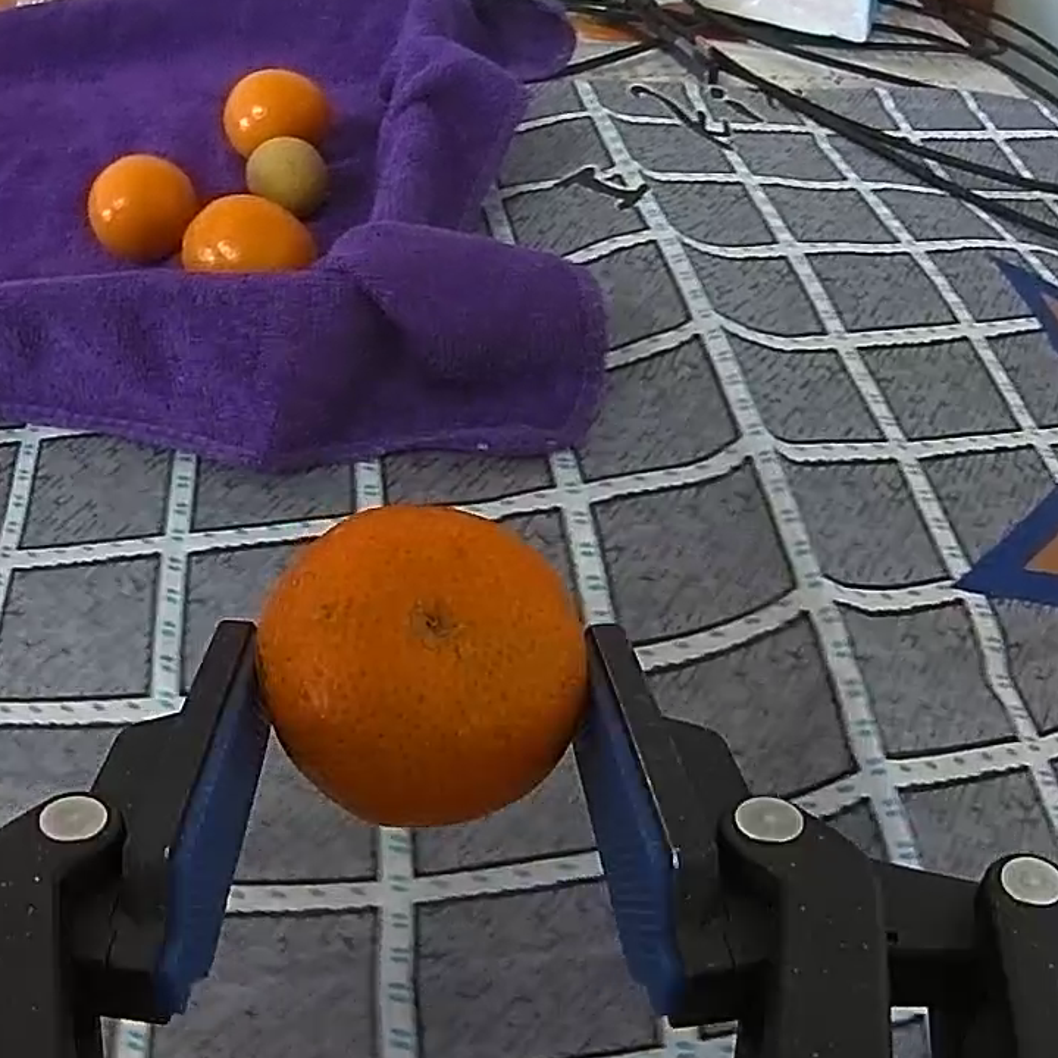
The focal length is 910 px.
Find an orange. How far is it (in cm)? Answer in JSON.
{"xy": [422, 673], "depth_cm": 9.8}
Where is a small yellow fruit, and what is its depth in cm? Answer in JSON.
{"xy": [284, 169], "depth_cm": 25.2}
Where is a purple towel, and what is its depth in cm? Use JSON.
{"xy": [185, 354], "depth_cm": 19.6}
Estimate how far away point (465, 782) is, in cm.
9.8
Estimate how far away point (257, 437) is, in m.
0.19
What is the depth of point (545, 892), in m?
0.13
